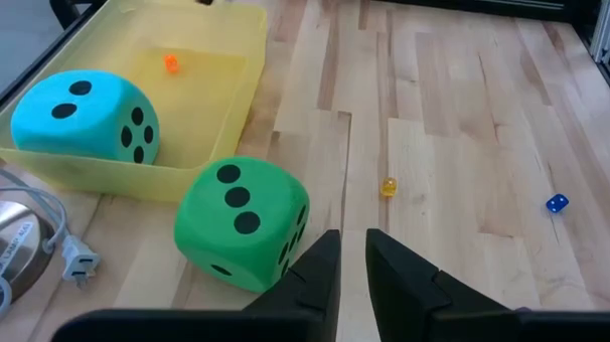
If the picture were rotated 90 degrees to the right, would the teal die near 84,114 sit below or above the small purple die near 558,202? above
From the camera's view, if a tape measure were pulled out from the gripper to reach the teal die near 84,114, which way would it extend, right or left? left
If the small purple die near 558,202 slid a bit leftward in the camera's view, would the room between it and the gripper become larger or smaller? smaller
